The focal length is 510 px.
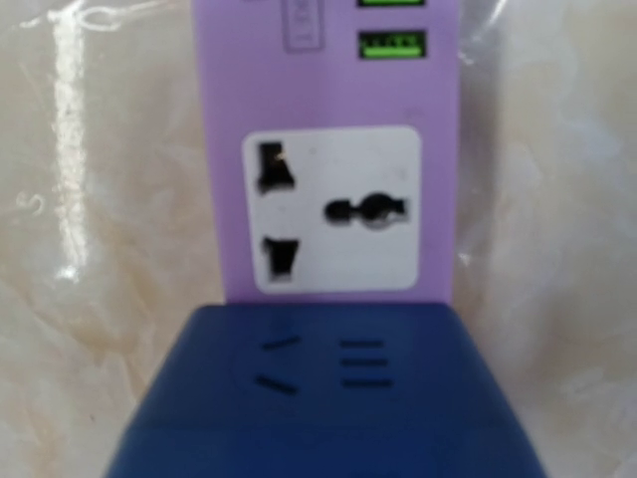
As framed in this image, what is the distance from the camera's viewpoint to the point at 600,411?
0.486ft

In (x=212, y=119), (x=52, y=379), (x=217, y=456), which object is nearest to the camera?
(x=217, y=456)

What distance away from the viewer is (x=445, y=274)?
0.112 metres

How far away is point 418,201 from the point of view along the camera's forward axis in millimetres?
107

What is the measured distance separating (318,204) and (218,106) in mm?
29

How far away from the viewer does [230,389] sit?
0.292 ft

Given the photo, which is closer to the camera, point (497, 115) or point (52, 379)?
point (497, 115)

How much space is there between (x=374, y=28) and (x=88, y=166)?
79 mm

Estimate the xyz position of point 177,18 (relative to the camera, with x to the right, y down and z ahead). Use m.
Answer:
(-0.031, -0.051, 0.110)

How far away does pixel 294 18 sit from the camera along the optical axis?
0.316 ft

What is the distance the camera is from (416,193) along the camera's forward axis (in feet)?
0.348

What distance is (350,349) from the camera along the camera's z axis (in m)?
0.101

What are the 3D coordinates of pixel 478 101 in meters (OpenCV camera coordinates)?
(0.039, -0.033, 0.115)

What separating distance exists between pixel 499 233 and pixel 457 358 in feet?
0.146

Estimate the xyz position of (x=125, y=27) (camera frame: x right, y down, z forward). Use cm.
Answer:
(-4.4, -5.0, 11.1)

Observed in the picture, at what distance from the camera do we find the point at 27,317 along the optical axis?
0.462 feet

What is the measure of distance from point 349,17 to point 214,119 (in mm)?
35

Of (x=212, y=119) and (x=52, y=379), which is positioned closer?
(x=212, y=119)

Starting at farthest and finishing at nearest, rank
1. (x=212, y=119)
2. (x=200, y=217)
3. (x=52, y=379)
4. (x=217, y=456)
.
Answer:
(x=52, y=379) > (x=200, y=217) > (x=212, y=119) > (x=217, y=456)

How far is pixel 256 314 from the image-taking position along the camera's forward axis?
4.46 inches

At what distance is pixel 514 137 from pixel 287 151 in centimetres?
5.6
